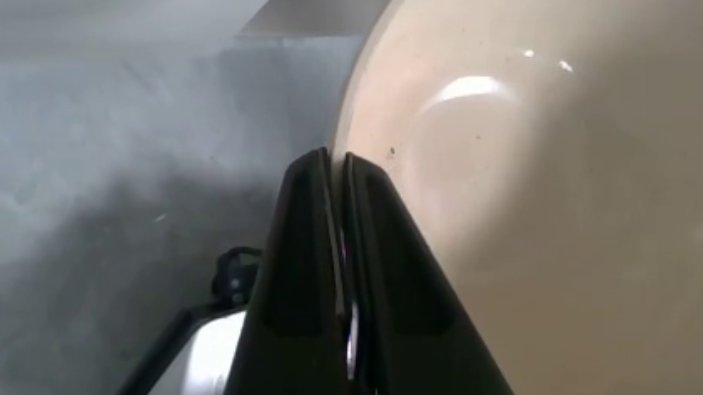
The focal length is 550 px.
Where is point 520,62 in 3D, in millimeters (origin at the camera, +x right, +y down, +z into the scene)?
(52, -43, 176)

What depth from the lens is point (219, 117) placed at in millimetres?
714

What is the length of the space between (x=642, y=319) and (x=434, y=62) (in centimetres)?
10.0

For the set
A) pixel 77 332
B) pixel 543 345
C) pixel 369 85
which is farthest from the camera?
pixel 77 332

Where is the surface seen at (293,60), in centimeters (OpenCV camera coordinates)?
(-8.4, -19.1, 75.1)

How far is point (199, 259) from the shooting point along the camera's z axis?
0.724 meters

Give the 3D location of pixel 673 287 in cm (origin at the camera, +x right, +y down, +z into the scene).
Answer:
(9.7, 2.7, 17.4)

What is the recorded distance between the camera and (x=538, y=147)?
18.5 cm

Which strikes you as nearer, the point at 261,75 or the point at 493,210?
the point at 493,210

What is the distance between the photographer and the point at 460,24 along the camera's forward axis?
6.17 inches

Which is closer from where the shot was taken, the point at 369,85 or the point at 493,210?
the point at 369,85

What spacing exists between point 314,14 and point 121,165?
307 mm

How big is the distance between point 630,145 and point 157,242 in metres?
0.626

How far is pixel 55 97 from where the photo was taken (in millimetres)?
620

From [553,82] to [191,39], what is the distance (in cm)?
41.1

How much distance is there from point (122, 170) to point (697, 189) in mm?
633

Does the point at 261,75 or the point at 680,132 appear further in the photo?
the point at 261,75

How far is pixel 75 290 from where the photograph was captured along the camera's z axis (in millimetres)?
657

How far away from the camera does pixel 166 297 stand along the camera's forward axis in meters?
0.712

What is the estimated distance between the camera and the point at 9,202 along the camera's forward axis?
0.609 m

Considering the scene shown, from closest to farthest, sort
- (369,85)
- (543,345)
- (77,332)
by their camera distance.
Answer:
(369,85) < (543,345) < (77,332)

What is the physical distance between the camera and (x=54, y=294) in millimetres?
646

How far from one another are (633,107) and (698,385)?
83 mm
